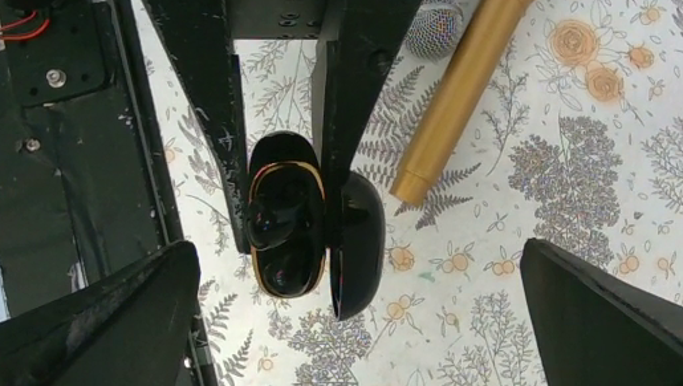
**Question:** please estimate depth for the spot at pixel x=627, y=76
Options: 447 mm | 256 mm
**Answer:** 447 mm

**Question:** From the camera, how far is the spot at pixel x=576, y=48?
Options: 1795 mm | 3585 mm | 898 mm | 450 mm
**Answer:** 450 mm

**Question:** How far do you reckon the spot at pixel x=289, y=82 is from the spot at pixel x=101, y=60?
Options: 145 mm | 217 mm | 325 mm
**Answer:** 145 mm

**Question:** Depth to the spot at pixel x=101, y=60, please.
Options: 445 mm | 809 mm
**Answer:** 445 mm

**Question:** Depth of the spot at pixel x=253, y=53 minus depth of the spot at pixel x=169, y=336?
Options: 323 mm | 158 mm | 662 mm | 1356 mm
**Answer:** 323 mm

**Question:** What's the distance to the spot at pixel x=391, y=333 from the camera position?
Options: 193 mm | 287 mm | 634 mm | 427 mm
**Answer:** 427 mm

